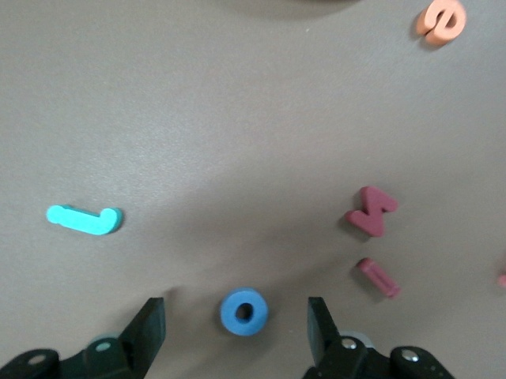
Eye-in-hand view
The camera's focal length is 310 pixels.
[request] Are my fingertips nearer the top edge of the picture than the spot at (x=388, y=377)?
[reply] yes
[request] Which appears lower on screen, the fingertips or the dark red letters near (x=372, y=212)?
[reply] the fingertips
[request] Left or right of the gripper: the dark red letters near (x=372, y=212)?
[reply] right
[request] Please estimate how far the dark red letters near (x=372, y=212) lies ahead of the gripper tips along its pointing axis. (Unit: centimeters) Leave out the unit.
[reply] 1.6
